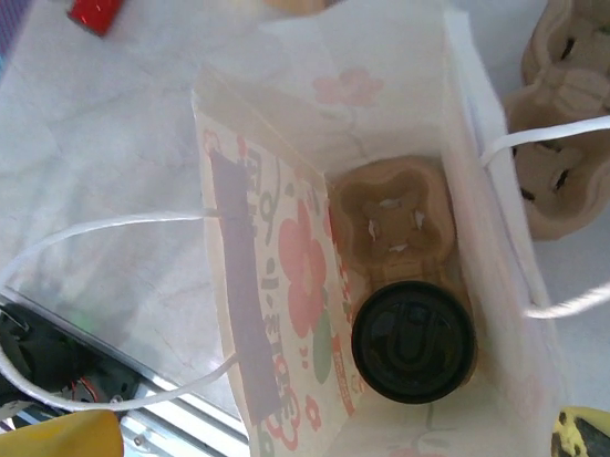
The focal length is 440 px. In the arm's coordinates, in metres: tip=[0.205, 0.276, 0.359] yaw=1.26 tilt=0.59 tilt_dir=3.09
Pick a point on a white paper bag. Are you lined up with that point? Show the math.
White paper bag: at (359, 83)
Where the gripper would land: (387, 349)
Offset right in the image ≈ -0.007 m
Offset up in the image ≈ 0.154 m
Image right, in the arm's axes = (cos(yaw), sin(yaw)) = (cos(1.26), sin(1.26)) = (0.306, 0.952)
Image up, in the arm's axes = (-sin(yaw), cos(yaw)) = (-0.952, 0.306)
Move = offset right × image right + offset up × image up = -0.007 × (0.306, 0.952) + 0.154 × (-0.952, 0.306) = (-0.149, 0.040) m
New position = tip + move = (0.205, 0.276) + (-0.149, 0.040) = (0.056, 0.316) m
Distance to move = √((-0.149)² + 0.040²) = 0.154 m
Lined up (within 0.02 m)? 0.154 ≥ 0.02, so no
